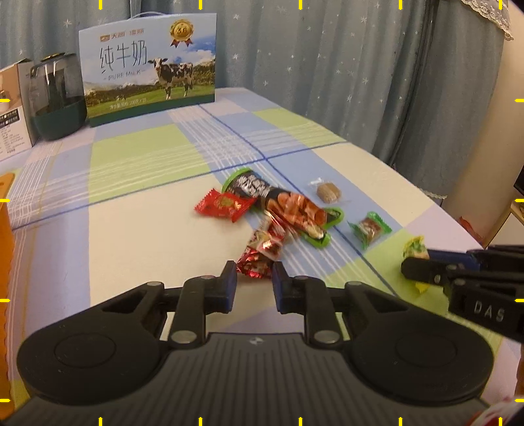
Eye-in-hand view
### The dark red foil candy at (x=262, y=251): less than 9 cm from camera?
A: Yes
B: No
B

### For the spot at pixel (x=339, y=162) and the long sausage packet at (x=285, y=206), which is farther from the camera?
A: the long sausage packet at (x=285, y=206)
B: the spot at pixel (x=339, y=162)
B

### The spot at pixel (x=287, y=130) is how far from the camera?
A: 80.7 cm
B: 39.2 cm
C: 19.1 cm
B

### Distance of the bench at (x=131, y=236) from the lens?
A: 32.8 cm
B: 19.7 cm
B

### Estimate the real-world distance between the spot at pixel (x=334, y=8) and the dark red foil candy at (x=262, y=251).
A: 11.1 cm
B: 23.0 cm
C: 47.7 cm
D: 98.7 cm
D

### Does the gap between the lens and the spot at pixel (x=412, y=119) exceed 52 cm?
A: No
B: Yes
B

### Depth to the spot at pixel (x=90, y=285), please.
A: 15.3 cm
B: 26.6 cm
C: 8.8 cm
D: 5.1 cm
A

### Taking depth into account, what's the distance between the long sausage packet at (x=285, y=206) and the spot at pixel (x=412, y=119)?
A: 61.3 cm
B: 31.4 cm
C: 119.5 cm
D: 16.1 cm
C

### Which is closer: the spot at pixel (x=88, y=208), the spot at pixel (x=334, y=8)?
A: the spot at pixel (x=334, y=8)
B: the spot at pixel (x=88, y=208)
B

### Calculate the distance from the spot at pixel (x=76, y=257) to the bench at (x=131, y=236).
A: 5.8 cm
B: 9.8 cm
A

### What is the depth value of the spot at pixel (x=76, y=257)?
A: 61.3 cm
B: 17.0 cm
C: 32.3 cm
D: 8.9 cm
B

